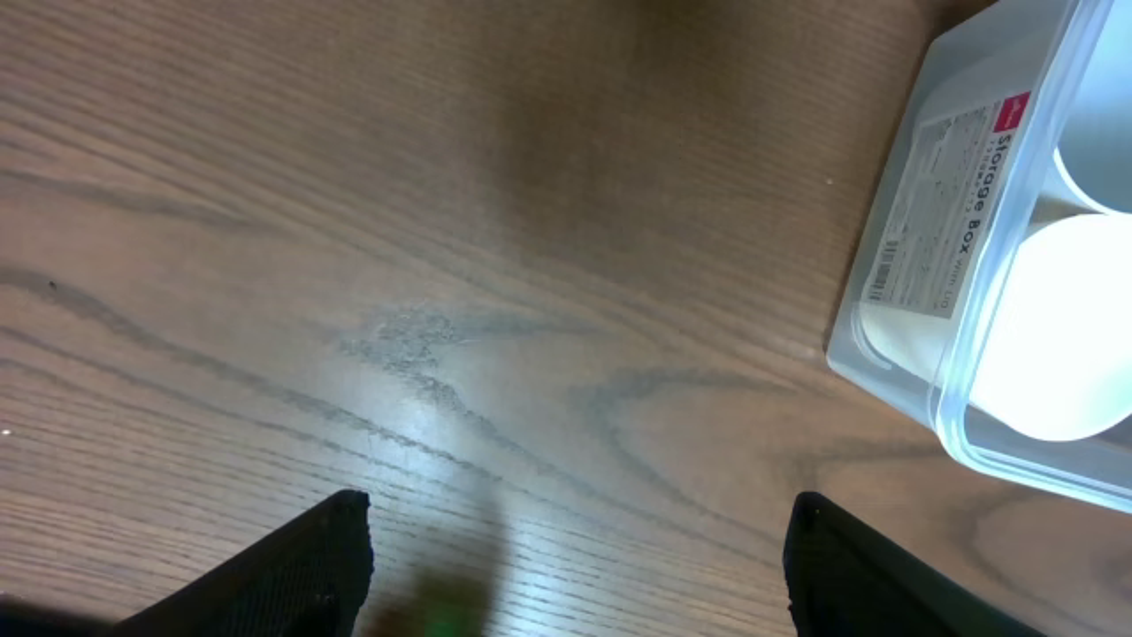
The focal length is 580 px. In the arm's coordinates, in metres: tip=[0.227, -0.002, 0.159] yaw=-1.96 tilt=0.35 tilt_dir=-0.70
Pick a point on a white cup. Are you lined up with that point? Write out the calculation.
White cup: at (1090, 170)
Spot straight below the gripper: (532, 349)
Gap right in the image ~ 0.191 m
Gap up in the image ~ 0.075 m
Image right, in the arm's axes = (cos(yaw), sin(yaw)) = (cos(-1.96), sin(-1.96)) = (-0.379, -0.925)
Image up, in the arm's axes = (-sin(yaw), cos(yaw)) = (0.925, -0.379)
Move = gap right * image right + gap up * image up = 0.191 * (-0.379, -0.925) + 0.075 * (0.925, -0.379) = (-0.003, -0.205) m
New position = tip + move = (0.227, -0.002) + (-0.003, -0.205) = (0.224, -0.207) m
Distance to move = sqrt((-0.003)**2 + (-0.205)**2) = 0.205 m
Lined up (within 0.02 m)? 0.205 >= 0.02, so no
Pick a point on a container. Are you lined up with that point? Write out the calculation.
Container: at (964, 220)
Spot straight below the gripper: (532, 349)
Gap right in the image ~ 0.141 m
Gap up in the image ~ 0.057 m
Image right, in the arm's axes = (cos(yaw), sin(yaw)) = (cos(-1.96), sin(-1.96)) = (-0.379, -0.925)
Image up, in the arm's axes = (-sin(yaw), cos(yaw)) = (0.925, -0.379)
Move = gap right * image right + gap up * image up = 0.141 * (-0.379, -0.925) + 0.057 * (0.925, -0.379) = (-0.001, -0.152) m
New position = tip + move = (0.227, -0.002) + (-0.001, -0.152) = (0.226, -0.154) m
Distance to move = sqrt((-0.001)**2 + (-0.152)**2) = 0.152 m
Lined up (within 0.02 m)? 0.152 >= 0.02, so no
